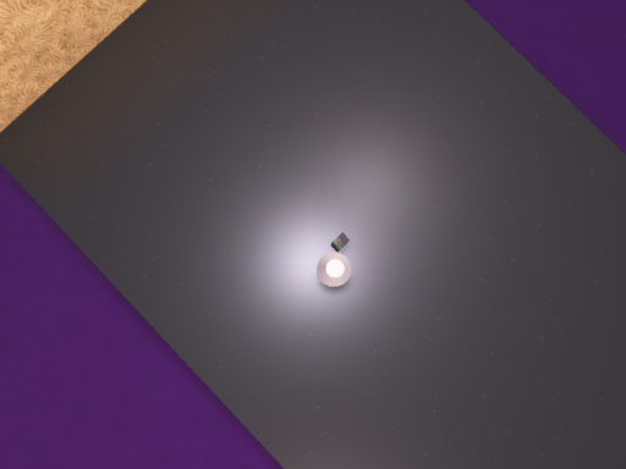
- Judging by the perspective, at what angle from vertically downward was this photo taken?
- approximately 5°
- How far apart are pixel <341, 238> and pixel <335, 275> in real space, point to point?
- approximately 5 inches
